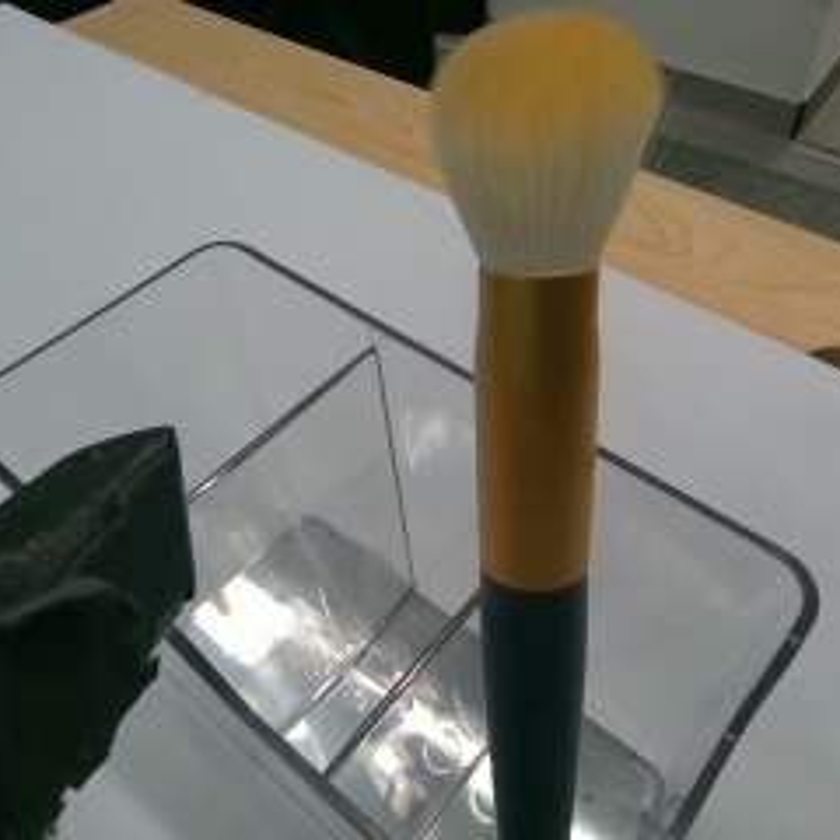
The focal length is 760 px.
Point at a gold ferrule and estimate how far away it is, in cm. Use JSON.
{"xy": [537, 313], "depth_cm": 9.6}
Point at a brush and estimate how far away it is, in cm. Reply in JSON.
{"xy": [547, 89], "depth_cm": 8.3}
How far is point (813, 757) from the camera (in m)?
0.184
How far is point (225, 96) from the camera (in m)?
0.437
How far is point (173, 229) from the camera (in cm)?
32.4
